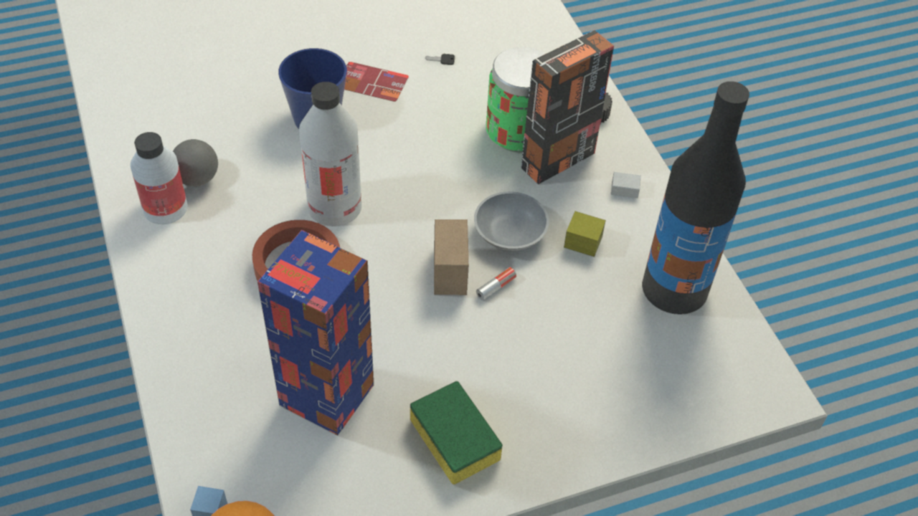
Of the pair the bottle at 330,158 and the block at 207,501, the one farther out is the bottle.
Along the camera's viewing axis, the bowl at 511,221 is 133.3 centimetres out.
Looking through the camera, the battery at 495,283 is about 126.2 centimetres away.
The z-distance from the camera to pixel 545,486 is 112.0 centimetres.
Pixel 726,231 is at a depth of 116.3 centimetres.
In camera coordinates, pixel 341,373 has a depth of 108.3 centimetres.
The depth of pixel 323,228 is 129.1 centimetres.
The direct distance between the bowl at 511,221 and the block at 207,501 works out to 48.7 centimetres.
